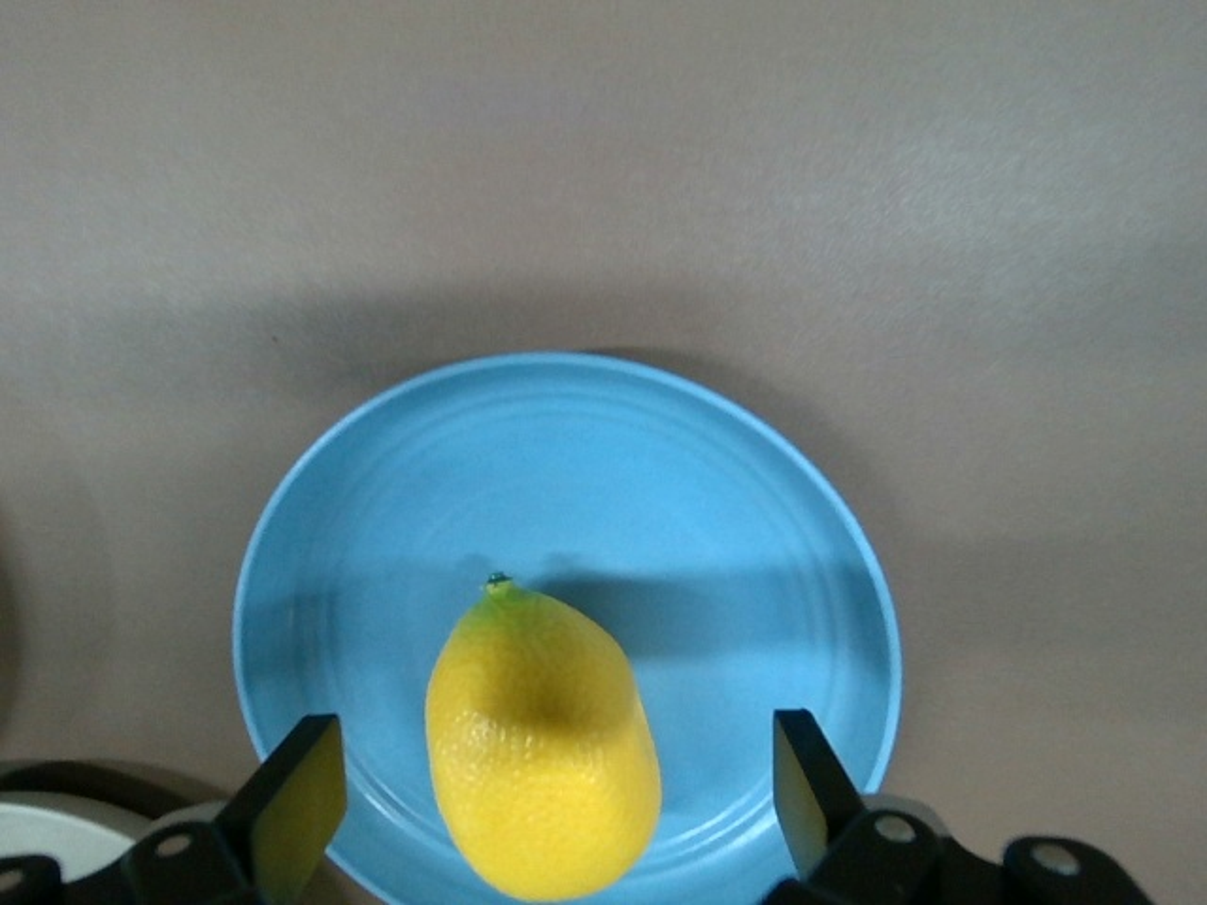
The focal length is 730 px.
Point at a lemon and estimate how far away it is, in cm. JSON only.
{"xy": [547, 783], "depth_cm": 18.2}
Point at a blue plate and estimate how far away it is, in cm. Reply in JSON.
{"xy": [596, 479], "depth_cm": 22.2}
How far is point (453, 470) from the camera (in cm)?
22.3
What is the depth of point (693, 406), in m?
0.20
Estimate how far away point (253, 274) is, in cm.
22.3
